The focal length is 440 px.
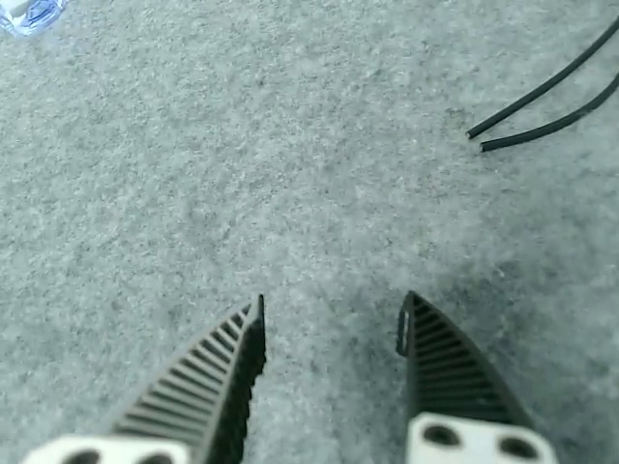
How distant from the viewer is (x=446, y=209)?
18.7 centimetres

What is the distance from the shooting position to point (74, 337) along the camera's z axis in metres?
0.21

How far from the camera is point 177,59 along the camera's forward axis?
283 mm

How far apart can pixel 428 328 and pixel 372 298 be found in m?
0.07

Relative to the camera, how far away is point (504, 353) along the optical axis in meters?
0.16

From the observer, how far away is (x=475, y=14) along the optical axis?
0.762ft

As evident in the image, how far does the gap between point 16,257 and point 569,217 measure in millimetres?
276

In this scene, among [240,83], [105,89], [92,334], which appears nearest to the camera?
[92,334]

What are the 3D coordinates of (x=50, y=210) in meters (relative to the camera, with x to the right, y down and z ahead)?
(-0.149, -0.013, 0.255)

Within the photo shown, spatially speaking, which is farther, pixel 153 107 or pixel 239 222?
pixel 153 107

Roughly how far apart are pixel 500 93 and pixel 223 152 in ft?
0.46

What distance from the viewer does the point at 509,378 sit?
153 mm

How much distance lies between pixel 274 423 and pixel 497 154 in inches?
5.78

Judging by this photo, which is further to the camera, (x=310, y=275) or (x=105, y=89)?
(x=105, y=89)

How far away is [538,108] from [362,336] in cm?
12.9

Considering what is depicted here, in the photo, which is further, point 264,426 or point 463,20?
point 463,20

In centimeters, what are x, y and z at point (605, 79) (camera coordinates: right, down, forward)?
(13.3, -6.8, 19.4)

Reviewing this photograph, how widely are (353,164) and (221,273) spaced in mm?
81

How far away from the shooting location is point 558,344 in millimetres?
153

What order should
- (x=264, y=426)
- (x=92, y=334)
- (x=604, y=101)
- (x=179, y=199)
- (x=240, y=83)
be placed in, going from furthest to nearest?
(x=240, y=83), (x=179, y=199), (x=92, y=334), (x=604, y=101), (x=264, y=426)

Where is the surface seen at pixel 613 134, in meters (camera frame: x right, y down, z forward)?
(0.127, -0.041, 0.181)

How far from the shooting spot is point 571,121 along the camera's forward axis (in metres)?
0.19

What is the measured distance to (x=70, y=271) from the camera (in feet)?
0.75
